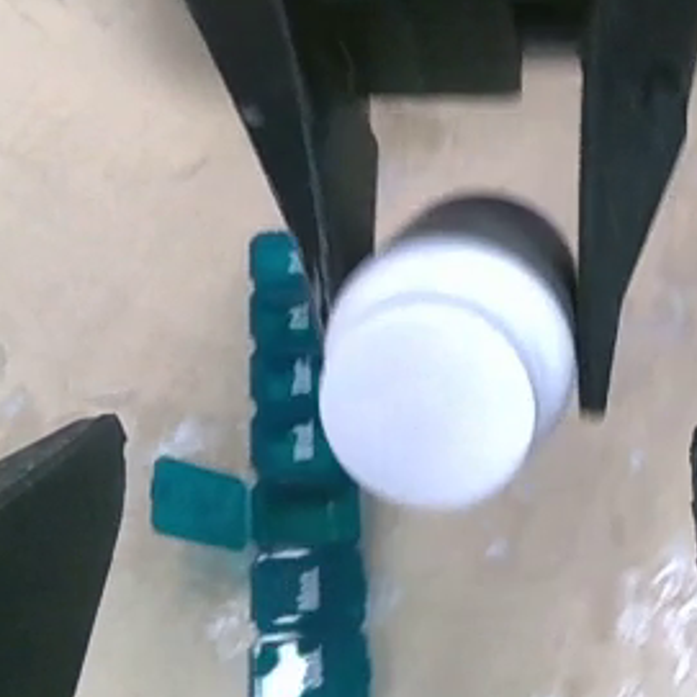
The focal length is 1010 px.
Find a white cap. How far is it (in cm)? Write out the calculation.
Pixel: (451, 340)
Endpoints: (434, 508), (462, 234)
Size in the image = √((462 - 434)² + (508 - 234)²) = 275 px
True size ≈ 5.2 cm
Depth = focal length × true size / size in the image = 1010 × 5.2 / 275 = 19.1 cm
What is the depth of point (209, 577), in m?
0.369
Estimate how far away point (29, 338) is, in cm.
42.1
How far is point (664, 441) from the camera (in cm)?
41.6
